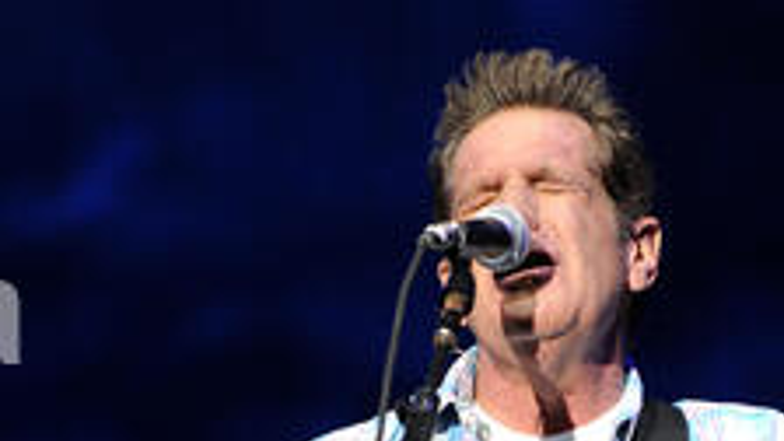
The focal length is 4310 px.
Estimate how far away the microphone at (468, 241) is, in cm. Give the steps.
Edge pixels: (425, 228), (527, 257)
True size parallel to the image plane ≈ 13.7 cm
Size in pixels = √((527 − 425)² + (257 − 228)²) = 106 px
Distance = focal length × true size ÷ size in pixels = 4310 × 13.7 ÷ 106 = 557.0 cm
